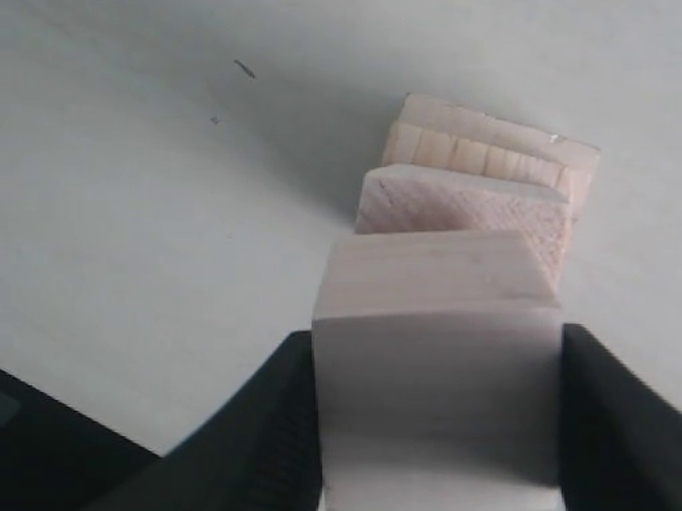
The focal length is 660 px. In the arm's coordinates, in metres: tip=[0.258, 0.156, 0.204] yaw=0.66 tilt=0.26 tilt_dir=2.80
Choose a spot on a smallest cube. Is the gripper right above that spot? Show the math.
Smallest cube: at (437, 368)
Going straight down, the gripper lands at: (434, 379)
Error right in the picture: about 0.002 m
Error up in the picture: about 0.007 m
Picture right, in the arm's axes = (cos(yaw), sin(yaw)) = (cos(0.66), sin(0.66)) = (0.790, 0.613)
Picture up, in the arm's axes = (-sin(yaw), cos(yaw)) = (-0.613, 0.790)
Move = error right * picture right + error up * picture up = 0.002 * (0.790, 0.613) + 0.007 * (-0.613, 0.790) = (-0.003, 0.007) m
Target = tip + move = (0.258, 0.156) + (-0.003, 0.007) = (0.255, 0.163) m
Distance to move = sqrt((-0.003)^2 + 0.007^2) = 0.008 m
Lined up (within 0.02 m)? 0.008 < 0.02, so yes
